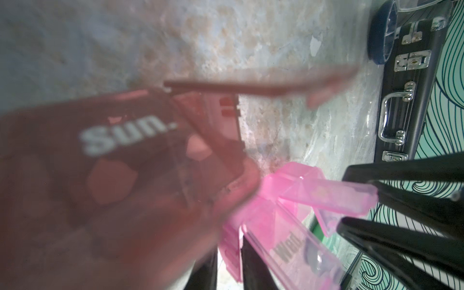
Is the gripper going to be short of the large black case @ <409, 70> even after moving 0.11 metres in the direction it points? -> Yes.
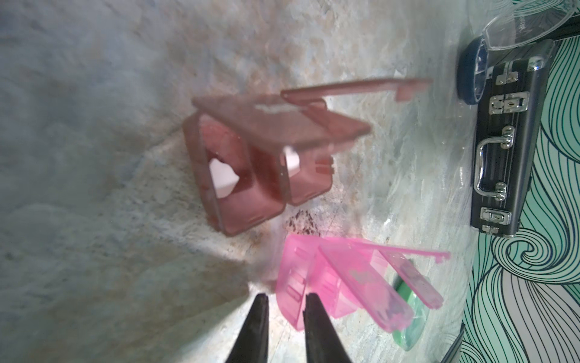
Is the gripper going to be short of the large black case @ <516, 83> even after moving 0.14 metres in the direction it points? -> Yes.
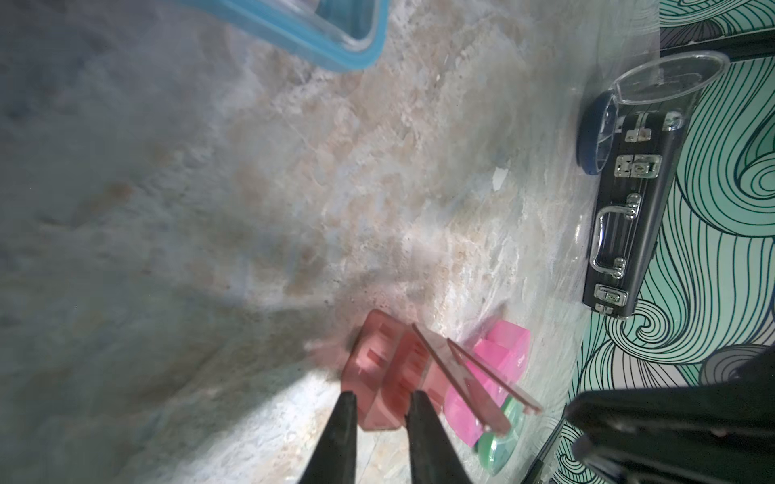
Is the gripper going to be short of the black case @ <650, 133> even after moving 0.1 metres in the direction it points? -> Yes.
